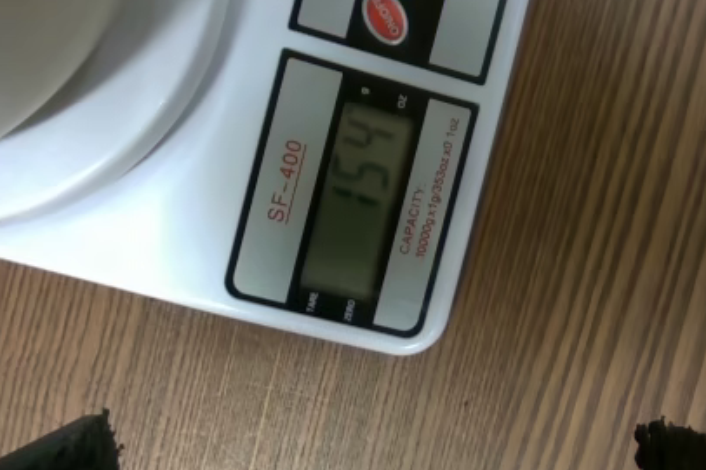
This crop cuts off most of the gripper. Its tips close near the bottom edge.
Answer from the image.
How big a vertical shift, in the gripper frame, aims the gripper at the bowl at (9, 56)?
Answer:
up 2.4 inches
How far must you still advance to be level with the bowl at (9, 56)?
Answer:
0.7 inches
